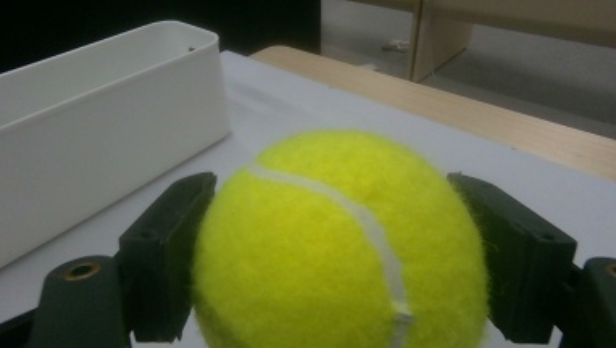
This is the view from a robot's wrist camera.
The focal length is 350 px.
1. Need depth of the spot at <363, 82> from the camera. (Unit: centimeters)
Approximately 45.3 cm.
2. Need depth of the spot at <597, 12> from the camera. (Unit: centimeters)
Approximately 118.3 cm.
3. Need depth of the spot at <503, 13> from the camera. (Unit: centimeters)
Approximately 135.3 cm.
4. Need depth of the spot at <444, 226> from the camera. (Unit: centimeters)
Approximately 6.9 cm.
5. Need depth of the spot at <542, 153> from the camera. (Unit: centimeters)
Approximately 33.1 cm.
